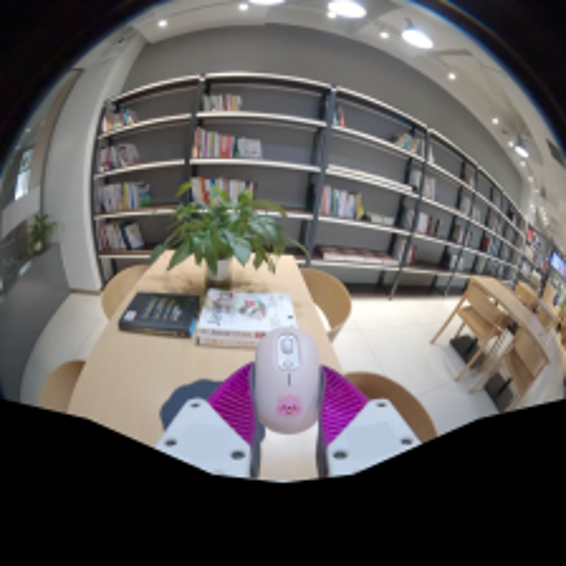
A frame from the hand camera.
Compute the depth of the spot at pixel x=251, y=332 in camera coordinates. 0.55 m
Is the separation between the spot at pixel x=382, y=372 and the camera under 1.9 m? True or false? True
the depth at the spot at pixel x=443, y=269? 2.51 m
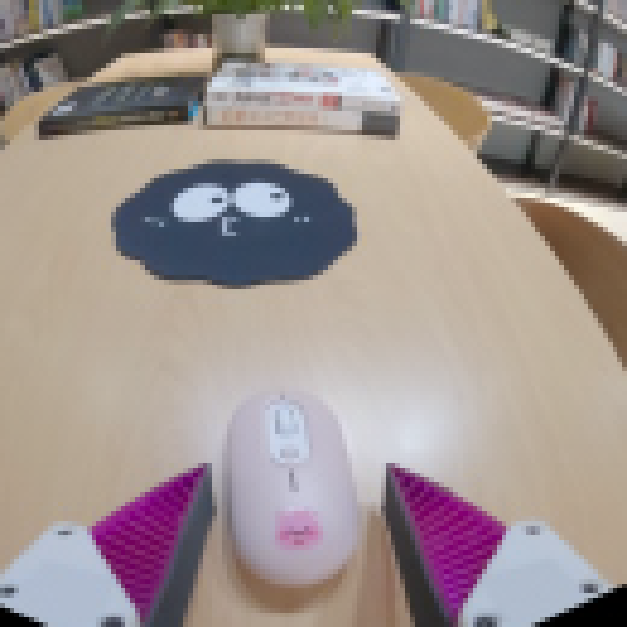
Compute the depth of the spot at pixel x=460, y=484 in camera coordinates. 0.21 m
Is the separation between the spot at pixel x=402, y=311 and the camera under 0.7 m? True or false? True
the depth at the spot at pixel x=388, y=624? 0.16 m
